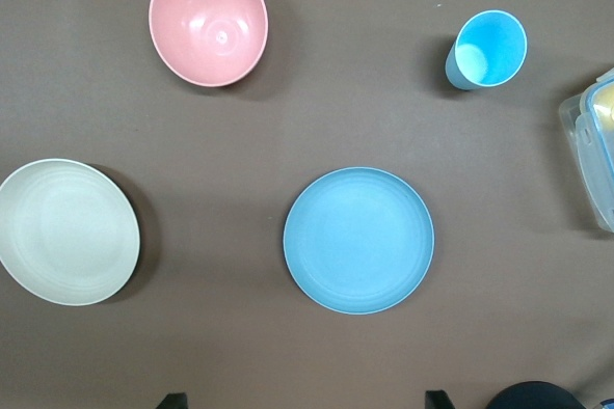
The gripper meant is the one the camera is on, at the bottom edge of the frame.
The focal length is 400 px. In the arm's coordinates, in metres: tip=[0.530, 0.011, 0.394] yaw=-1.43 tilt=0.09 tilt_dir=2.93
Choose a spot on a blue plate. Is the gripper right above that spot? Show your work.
Blue plate: pixel (358, 230)
Where the gripper would land: (333, 236)
Gap right in the picture ≈ 0.034 m
Gap up in the picture ≈ 0.006 m
Picture right, in the arm's axes = (cos(yaw), sin(yaw)) = (cos(-1.43), sin(-1.43)) = (0.140, -0.990)
Picture up, in the arm's axes = (-sin(yaw), cos(yaw)) = (0.990, 0.140)
Move = gap right × picture right + gap up × picture up = 0.034 × (0.140, -0.990) + 0.006 × (0.990, 0.140) = (0.011, -0.033) m
Goal = tip + move = (0.530, 0.011) + (0.011, -0.033) = (0.541, -0.022) m
Distance to move = √(0.011² + (-0.033)²) = 0.035 m
Lined up (within 0.02 m)? 0.035 ≥ 0.02, so no
